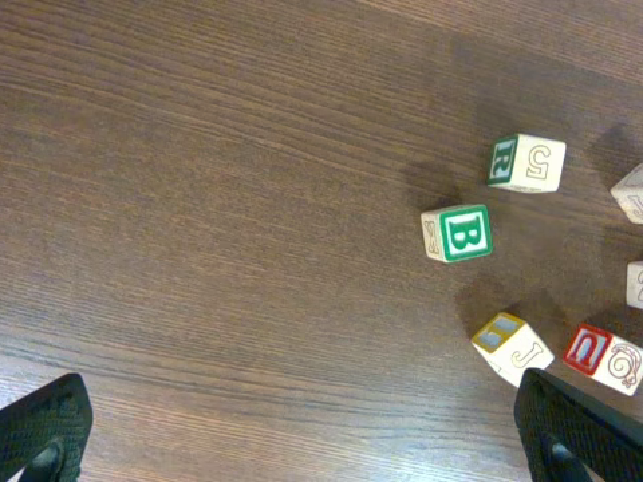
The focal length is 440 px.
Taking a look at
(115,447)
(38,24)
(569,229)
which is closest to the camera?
(38,24)

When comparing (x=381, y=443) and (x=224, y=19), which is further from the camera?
(x=381, y=443)

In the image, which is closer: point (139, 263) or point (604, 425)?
point (604, 425)

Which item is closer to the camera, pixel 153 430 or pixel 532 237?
pixel 153 430

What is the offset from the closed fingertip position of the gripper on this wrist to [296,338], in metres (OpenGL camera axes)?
(-0.012, -0.029, -0.188)

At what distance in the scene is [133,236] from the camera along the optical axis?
26.7 cm

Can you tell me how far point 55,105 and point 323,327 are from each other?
0.707 feet

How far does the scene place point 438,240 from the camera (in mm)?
264

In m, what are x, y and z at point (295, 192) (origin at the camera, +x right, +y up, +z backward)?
(-0.017, 0.031, -0.277)

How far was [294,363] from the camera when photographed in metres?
0.284

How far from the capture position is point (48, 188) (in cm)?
25.9

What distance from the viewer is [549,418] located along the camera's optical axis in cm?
8.3

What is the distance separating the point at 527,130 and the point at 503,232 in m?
0.069

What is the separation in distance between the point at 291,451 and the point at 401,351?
9.9 cm

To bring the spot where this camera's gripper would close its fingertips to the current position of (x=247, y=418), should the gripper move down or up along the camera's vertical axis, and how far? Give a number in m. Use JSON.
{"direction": "down", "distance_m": 0.082}

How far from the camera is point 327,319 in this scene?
28.4 centimetres

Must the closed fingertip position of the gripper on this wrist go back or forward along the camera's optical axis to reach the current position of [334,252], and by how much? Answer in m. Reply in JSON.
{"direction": "forward", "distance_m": 0.187}

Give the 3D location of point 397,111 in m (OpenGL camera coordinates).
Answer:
(0.048, 0.083, -0.281)

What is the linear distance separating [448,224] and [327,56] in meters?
0.128

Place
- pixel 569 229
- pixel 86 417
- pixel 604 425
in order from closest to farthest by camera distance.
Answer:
pixel 604 425 < pixel 86 417 < pixel 569 229

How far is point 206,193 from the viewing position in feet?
0.887

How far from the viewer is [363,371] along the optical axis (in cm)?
29.0

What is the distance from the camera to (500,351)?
0.266 m

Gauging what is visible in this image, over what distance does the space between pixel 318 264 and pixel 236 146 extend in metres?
0.091

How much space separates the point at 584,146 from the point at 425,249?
12.9 centimetres

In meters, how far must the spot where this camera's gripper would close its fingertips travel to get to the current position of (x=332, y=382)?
0.202

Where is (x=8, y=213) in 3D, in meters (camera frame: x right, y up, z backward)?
(-0.191, 0.017, -0.257)
